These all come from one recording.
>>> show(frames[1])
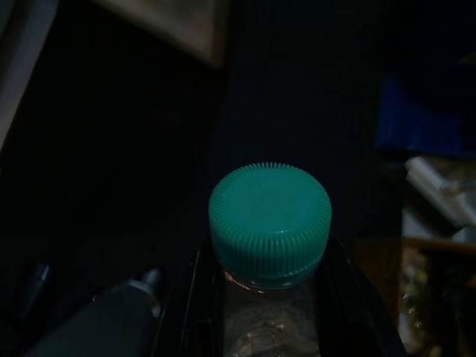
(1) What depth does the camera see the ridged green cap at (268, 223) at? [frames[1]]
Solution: 6.7 cm.
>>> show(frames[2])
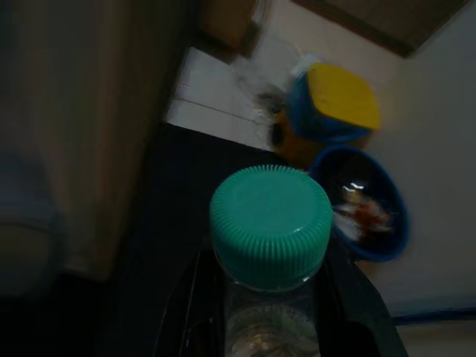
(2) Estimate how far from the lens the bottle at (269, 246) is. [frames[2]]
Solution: 6.3 cm.
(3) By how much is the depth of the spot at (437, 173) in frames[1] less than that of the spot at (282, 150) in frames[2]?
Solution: 30.9 cm.
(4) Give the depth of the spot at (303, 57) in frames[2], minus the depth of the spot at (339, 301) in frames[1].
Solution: 116.2 cm.
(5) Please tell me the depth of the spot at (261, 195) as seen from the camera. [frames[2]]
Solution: 7.3 cm.
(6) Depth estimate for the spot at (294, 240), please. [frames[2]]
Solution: 6.4 cm.
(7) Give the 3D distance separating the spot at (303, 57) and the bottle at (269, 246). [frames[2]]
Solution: 130.3 cm.
